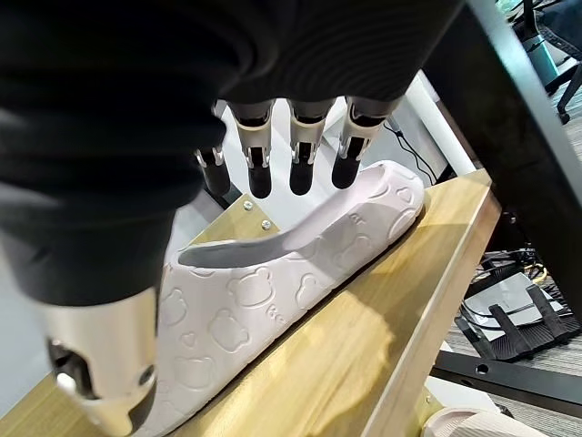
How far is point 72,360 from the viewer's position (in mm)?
64

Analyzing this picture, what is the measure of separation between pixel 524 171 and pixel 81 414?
319 millimetres

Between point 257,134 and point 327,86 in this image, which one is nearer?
point 327,86

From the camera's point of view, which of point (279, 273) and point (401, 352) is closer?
point (401, 352)

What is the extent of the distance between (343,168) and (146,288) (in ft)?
0.360

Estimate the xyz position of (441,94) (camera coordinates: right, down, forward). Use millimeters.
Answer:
(73, -61, 128)

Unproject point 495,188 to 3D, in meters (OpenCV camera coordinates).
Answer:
(0.105, -0.021, 0.139)

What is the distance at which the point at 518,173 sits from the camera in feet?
0.423

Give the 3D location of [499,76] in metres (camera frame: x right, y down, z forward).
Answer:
(0.087, -0.061, 0.112)

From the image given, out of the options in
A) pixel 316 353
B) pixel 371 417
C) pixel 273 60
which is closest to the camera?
pixel 273 60

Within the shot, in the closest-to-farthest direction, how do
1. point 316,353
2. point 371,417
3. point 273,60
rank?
point 273,60
point 371,417
point 316,353

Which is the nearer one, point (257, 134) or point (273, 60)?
point (273, 60)

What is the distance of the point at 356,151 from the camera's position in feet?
0.435

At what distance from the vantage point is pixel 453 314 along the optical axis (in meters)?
0.109

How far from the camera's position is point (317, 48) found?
2.47 inches

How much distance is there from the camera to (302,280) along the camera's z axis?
0.477 feet

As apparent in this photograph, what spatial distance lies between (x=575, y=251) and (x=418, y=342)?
10.4 centimetres

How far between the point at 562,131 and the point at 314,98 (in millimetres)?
116

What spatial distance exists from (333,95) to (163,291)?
11.8 centimetres

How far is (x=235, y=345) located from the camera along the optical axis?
141 mm

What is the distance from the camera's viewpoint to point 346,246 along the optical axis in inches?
5.83

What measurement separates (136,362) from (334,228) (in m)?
0.107

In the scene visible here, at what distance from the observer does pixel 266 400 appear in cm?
12.1
